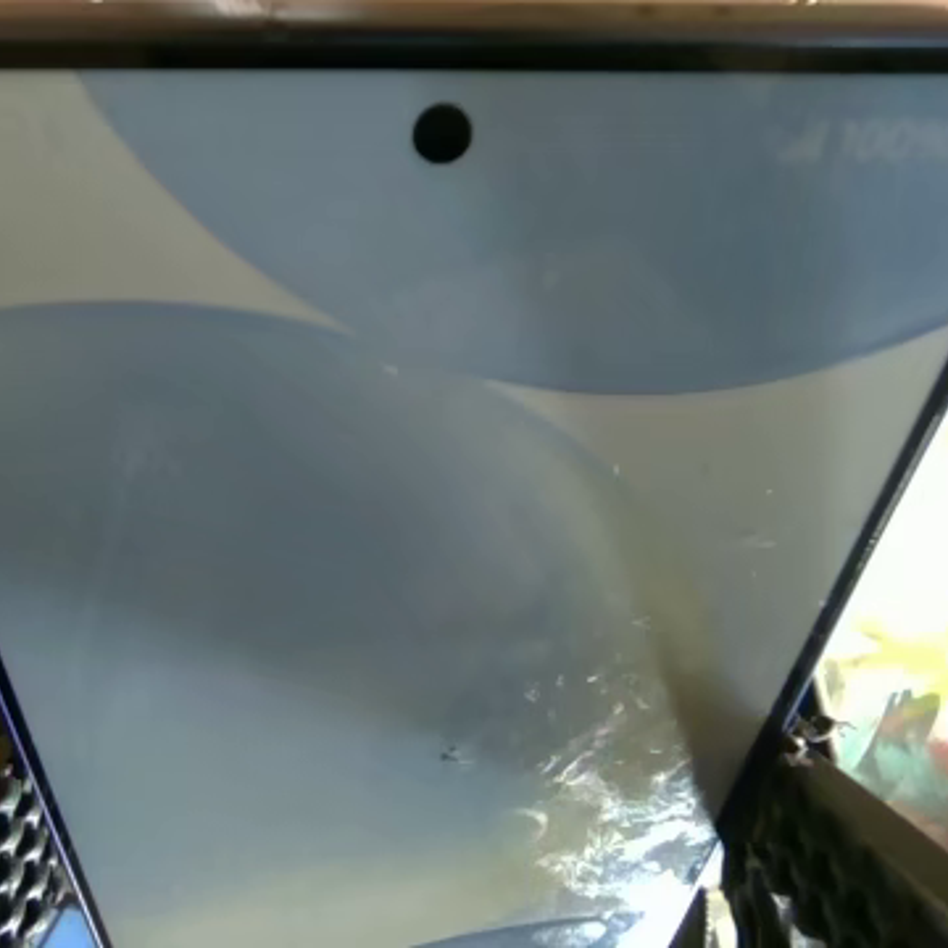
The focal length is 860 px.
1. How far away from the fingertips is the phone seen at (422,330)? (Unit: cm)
5.6 centimetres in a straight line.
